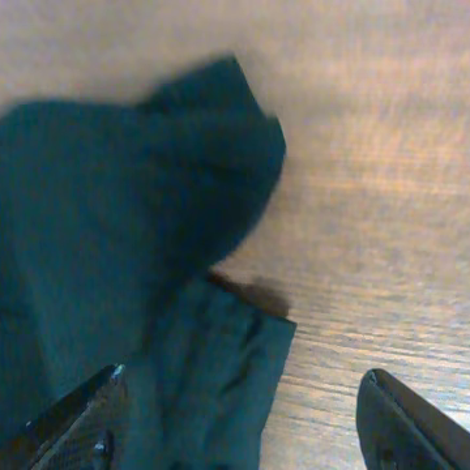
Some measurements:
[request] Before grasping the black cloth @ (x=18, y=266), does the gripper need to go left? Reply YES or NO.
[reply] YES.
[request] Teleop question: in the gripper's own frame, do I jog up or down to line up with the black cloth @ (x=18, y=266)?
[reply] Down.
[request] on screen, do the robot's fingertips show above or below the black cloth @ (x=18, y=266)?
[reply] Below.
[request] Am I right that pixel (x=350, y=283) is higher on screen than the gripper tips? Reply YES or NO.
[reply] YES.
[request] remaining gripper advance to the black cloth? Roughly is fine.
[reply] Approx. 12 cm.
